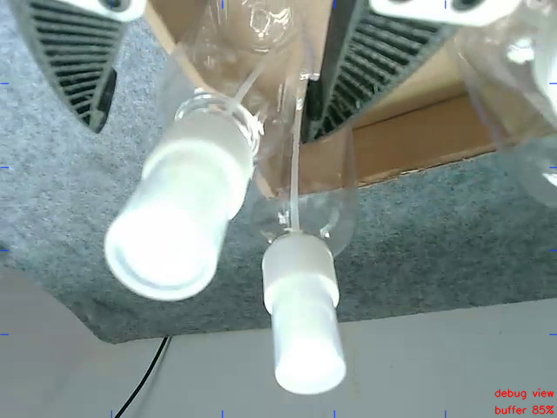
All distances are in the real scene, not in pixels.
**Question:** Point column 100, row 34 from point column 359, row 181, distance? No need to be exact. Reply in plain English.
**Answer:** As the crow flies, point column 100, row 34 to point column 359, row 181 is 5 inches.

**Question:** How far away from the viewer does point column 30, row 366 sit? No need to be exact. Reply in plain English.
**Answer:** From the lens, point column 30, row 366 is about 19 inches away.

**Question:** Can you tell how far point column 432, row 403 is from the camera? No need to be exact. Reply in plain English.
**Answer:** The picture puts point column 432, row 403 at a depth of 11 inches.

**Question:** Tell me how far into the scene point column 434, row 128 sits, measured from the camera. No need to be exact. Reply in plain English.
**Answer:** The distance from the camera to point column 434, row 128 is 7 inches.

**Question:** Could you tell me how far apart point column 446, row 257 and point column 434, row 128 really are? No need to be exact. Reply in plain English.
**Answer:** The segment joining point column 446, row 257 and point column 434, row 128 has a length of 5 inches.

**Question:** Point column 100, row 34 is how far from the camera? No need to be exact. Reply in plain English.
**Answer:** Point column 100, row 34 is at a depth of 3 inches.

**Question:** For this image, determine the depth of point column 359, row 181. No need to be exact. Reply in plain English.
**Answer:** From where the picture was taken, point column 359, row 181 is about 7 inches away.

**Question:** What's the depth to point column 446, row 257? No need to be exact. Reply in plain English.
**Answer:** Measured from the camera, point column 446, row 257 is 11 inches away.

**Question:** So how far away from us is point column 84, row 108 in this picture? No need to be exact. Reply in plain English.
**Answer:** In camera coordinates, point column 84, row 108 has a depth of 4 inches.

